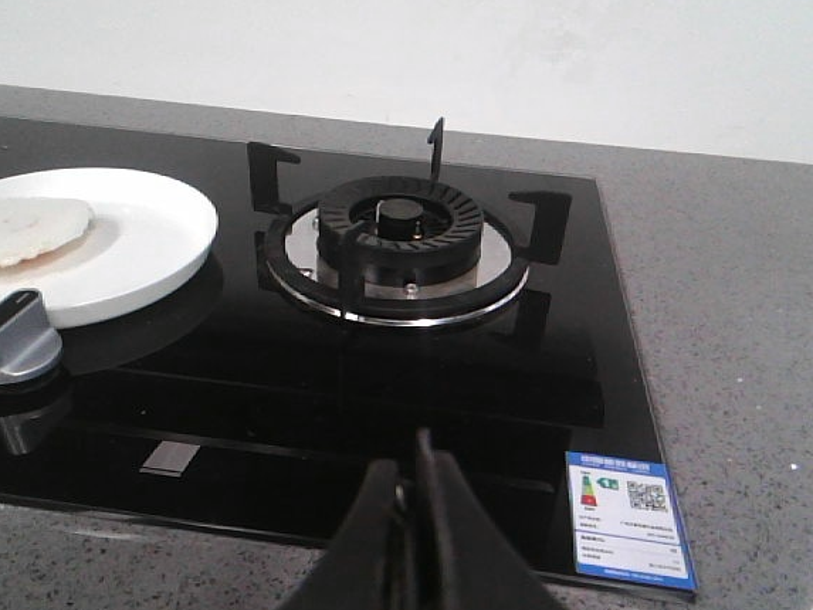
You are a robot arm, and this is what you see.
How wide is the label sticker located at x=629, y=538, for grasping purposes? Around 4.6 cm.
